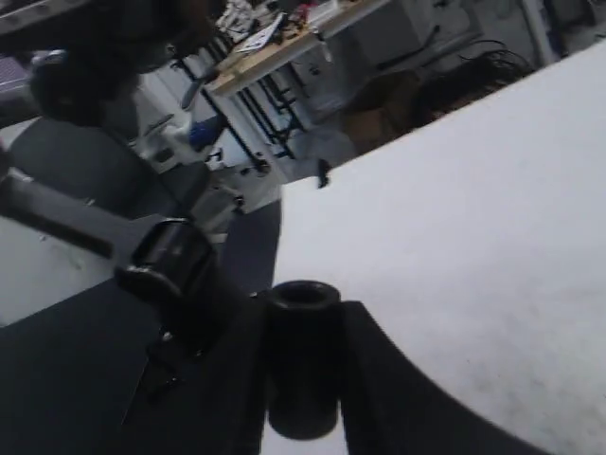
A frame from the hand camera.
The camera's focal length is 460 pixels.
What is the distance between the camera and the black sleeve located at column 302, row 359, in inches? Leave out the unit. 4.2
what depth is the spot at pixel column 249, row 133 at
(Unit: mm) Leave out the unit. 1932
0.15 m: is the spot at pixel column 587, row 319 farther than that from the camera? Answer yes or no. Yes.
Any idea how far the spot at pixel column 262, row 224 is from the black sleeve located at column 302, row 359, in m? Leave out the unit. 0.687
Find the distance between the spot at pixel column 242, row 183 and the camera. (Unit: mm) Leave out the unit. 2811
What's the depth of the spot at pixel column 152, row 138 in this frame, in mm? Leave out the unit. 2557
